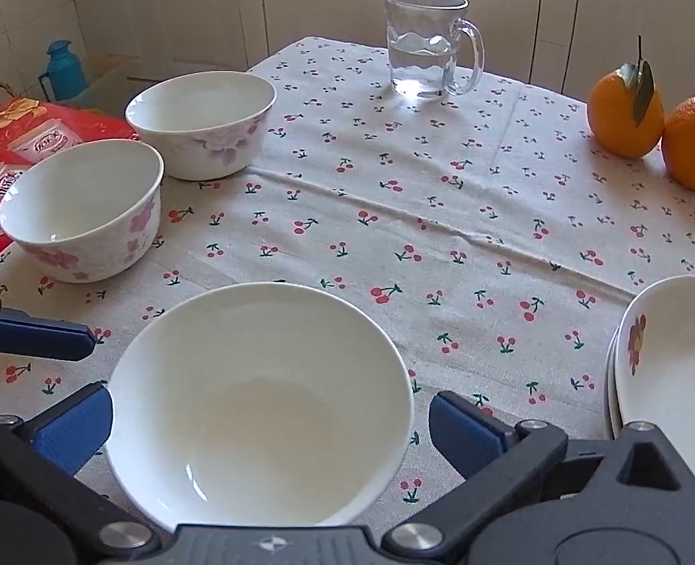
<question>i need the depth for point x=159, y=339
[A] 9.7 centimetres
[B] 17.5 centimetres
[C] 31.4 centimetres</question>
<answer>B</answer>
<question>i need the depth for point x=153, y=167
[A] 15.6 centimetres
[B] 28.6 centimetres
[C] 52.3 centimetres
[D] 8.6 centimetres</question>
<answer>B</answer>
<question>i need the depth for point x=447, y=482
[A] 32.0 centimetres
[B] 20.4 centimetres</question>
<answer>B</answer>
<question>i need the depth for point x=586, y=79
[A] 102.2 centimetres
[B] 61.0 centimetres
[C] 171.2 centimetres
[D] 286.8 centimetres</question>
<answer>A</answer>
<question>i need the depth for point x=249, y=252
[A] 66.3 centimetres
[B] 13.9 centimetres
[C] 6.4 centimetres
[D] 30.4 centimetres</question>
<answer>D</answer>
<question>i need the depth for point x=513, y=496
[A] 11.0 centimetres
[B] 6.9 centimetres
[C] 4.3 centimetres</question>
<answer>B</answer>
